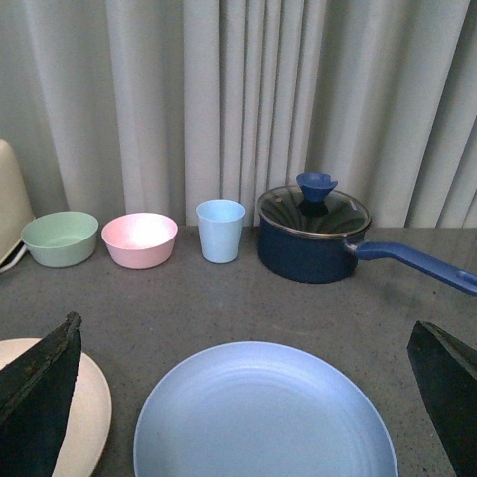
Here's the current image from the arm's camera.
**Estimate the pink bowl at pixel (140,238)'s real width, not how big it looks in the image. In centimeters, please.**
11.1 cm

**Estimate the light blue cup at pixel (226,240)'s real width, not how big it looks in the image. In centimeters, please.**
6.4 cm

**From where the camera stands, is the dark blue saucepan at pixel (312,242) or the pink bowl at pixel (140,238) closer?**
the dark blue saucepan

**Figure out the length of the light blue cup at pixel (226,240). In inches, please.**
4.0 in

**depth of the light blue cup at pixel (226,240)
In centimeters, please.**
59.2 cm

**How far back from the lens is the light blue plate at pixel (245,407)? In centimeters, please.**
39.0 cm

